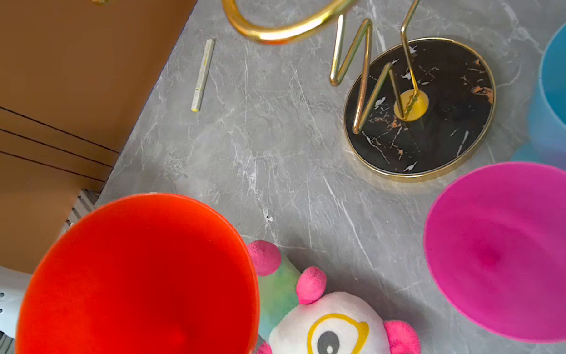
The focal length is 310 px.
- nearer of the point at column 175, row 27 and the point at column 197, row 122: point at column 197, row 122
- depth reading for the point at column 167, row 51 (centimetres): 69.7
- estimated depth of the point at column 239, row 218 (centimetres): 44.6
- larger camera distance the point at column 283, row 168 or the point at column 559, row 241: point at column 283, row 168
